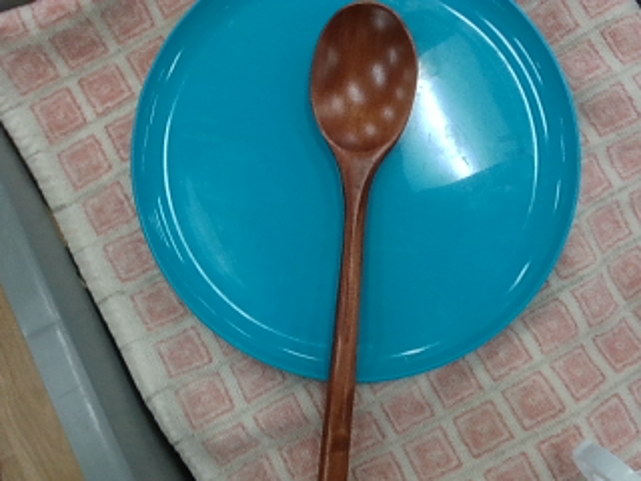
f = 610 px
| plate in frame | yes |
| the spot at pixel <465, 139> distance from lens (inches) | 9.8 |
